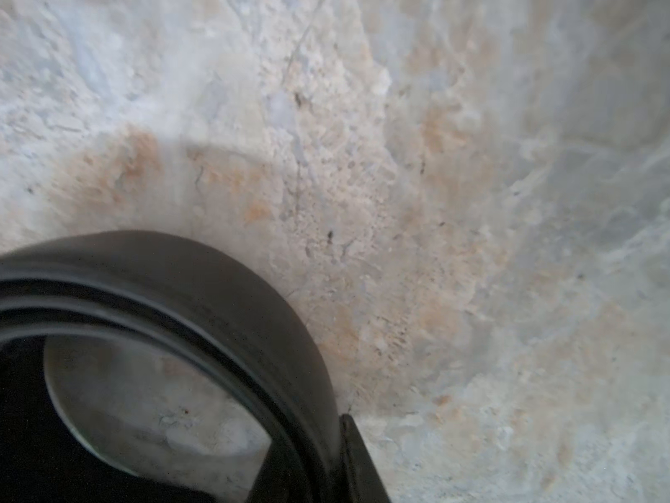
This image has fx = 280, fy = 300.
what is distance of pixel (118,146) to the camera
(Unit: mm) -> approximately 78 mm
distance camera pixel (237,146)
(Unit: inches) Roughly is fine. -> approximately 3 in
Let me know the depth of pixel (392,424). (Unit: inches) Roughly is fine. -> approximately 4 in
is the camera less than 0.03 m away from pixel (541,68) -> no
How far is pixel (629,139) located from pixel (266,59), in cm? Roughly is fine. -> approximately 10 cm
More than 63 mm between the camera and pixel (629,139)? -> yes
